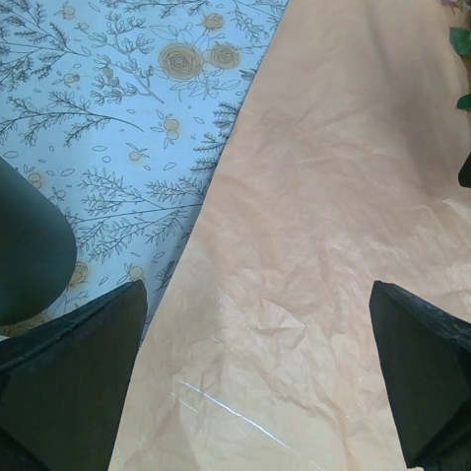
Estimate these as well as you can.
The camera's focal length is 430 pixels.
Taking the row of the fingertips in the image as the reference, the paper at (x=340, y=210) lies above it.
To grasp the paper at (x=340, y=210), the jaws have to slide right.
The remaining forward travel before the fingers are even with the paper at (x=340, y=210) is 0.173 metres.
